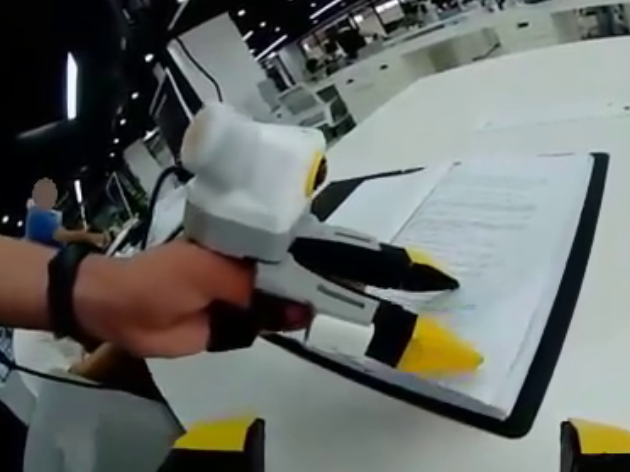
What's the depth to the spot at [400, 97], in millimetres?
1024 millimetres
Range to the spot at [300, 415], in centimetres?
27.2 centimetres
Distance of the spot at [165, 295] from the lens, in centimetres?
18.8 centimetres
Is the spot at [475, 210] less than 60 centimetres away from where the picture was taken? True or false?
true
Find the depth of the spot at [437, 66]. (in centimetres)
278.7 centimetres
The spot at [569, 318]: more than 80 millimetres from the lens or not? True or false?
true
